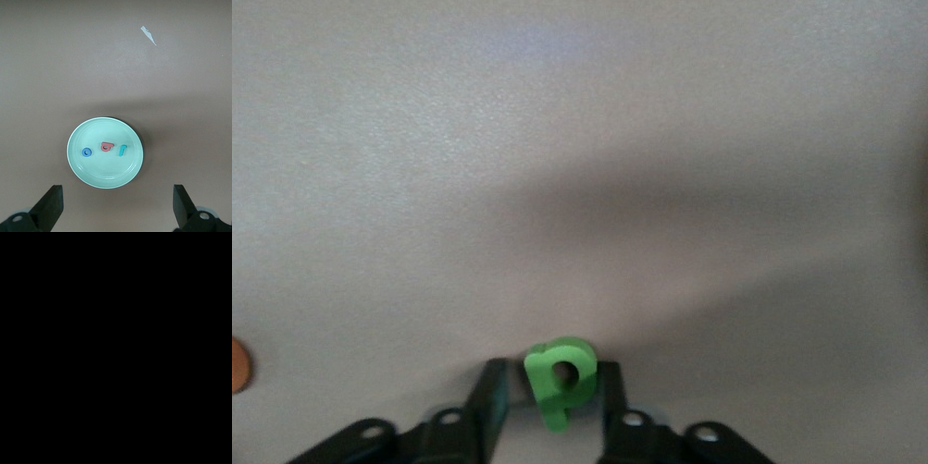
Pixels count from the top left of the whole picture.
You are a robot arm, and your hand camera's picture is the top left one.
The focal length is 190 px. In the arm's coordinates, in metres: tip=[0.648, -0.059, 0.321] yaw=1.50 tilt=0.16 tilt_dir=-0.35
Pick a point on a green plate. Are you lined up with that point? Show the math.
Green plate: pixel (83, 167)
Spot straight below the gripper: (132, 111)
Error right in the image ≈ -0.137 m
Error up in the image ≈ -0.153 m
Image right, in the arm's axes = (cos(yaw), sin(yaw)) = (cos(1.50), sin(1.50)) = (0.071, 0.997)
Image up, in the arm's axes = (-sin(yaw), cos(yaw)) = (-0.997, 0.071)
Move = error right × image right + error up × image up = -0.137 × (0.071, 0.997) + (-0.153) × (-0.997, 0.071) = (0.143, -0.147) m
Goal = tip + move = (0.648, -0.059) + (0.143, -0.147) = (0.791, -0.206) m
Distance to move = √(0.143² + (-0.147)²) = 0.205 m
Lined up (within 0.02 m)? 0.205 ≥ 0.02, so no
